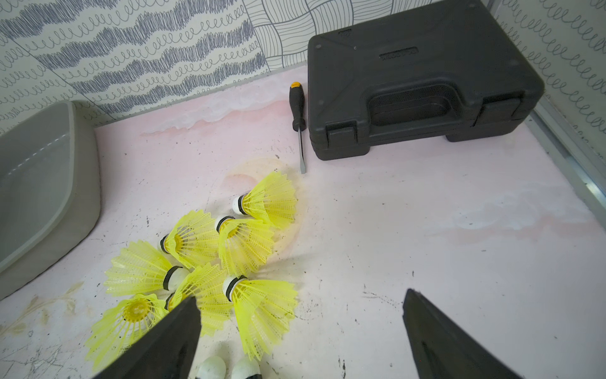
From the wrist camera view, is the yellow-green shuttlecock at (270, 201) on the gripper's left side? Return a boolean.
True
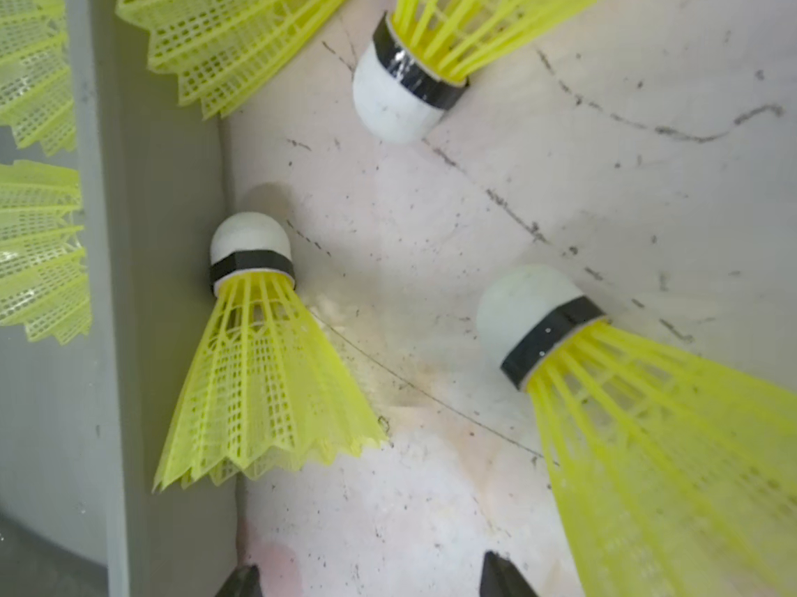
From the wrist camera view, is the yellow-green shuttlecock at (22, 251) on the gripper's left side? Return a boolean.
True
